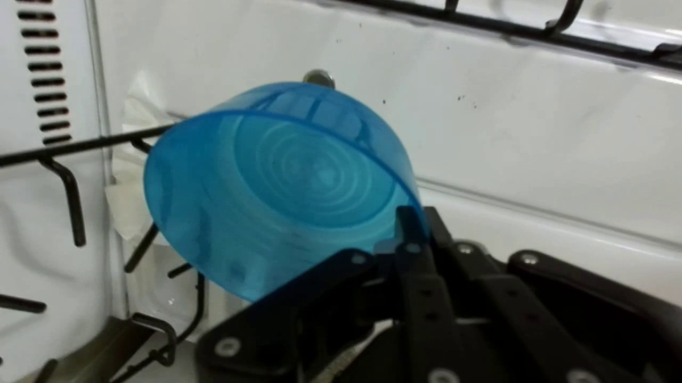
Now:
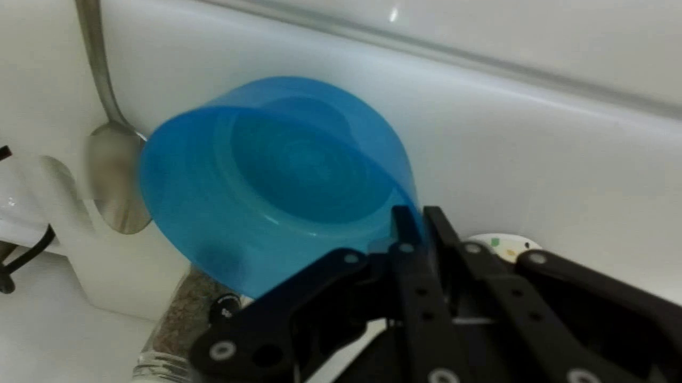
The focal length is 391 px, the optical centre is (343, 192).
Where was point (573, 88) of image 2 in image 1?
[592, 227]
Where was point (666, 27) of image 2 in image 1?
[641, 194]
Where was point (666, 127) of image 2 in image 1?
[660, 254]
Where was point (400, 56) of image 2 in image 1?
[480, 206]
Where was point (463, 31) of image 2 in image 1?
[518, 193]
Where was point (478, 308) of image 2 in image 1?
on the gripper
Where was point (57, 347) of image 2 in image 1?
out of view
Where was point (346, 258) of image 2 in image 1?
on the gripper
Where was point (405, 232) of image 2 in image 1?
on the gripper
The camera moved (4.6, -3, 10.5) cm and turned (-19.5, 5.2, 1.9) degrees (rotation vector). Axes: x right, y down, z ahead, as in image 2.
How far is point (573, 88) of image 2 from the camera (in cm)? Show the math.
In image 1: (592, 227)
Lens distortion: small
Corrected for the turn = (592, 227) rotated by (19.5, -5.2, -1.9) degrees = (550, 86)
Shift in x = 550 - 573 = -23 px
Pixels from centre = 550 - 343 = 207 px
Depth = (focal length * move right - pixels from centre * move ahead) / shift = (391 * 4.6 - 207 * 10.5) / (-23) = (1798.6 - 2173.5) / (-23) = -374.9 / (-23) = 16.3 cm
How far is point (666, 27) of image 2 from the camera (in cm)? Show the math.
In image 1: (641, 194)
Lens distortion: small
Corrected for the turn = (641, 194) rotated by (19.5, -5.2, -1.9) degrees = (602, 50)
Shift in x = 602 - 666 = -64 px
Pixels from centre = 602 - 343 = 259 px
Depth = (focal length * move right - pixels from centre * move ahead) / shift = (391 * 4.6 - 259 * 10.5) / (-64) = (1798.6 - 2719.5) / (-64) = -920.9 / (-64) = 14.4 cm
